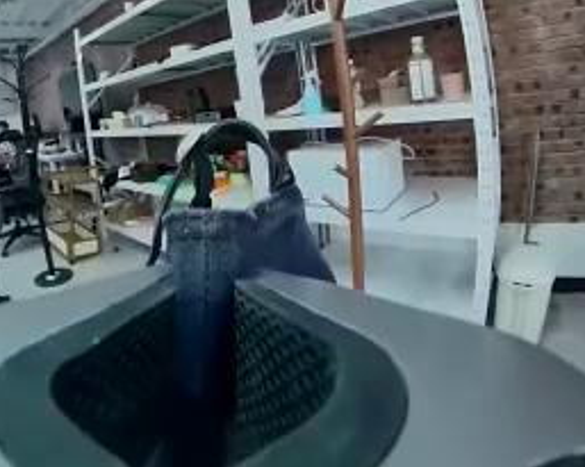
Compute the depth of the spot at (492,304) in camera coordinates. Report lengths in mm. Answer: about 1485 mm
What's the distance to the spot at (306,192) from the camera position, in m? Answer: about 1.585 m
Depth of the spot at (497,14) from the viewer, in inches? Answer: about 53.0 in
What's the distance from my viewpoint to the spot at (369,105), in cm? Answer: about 140.9 cm
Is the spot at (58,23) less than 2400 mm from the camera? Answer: no
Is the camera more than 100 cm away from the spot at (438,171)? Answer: yes
